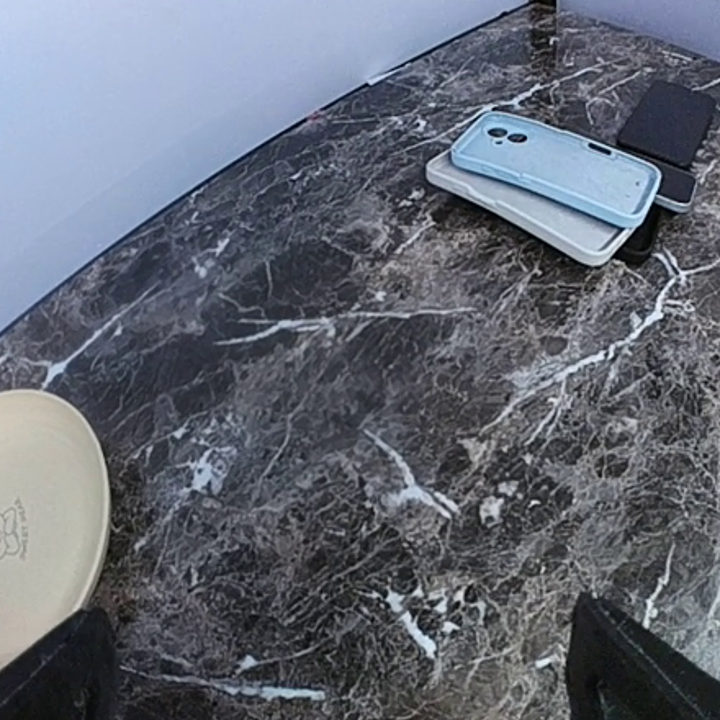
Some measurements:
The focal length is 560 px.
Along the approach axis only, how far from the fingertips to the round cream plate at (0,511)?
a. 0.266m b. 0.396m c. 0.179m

c.

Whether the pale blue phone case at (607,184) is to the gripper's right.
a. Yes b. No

a.

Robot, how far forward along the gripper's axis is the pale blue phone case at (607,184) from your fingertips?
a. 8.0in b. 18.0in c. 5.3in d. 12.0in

d.

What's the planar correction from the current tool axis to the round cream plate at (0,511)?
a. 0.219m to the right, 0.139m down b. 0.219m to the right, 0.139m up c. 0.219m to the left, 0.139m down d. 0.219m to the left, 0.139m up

c.

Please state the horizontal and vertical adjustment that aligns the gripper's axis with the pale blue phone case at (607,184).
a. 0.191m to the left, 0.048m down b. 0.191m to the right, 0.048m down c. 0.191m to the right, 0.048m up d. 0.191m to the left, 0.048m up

c.

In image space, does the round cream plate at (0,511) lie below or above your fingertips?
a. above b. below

a.

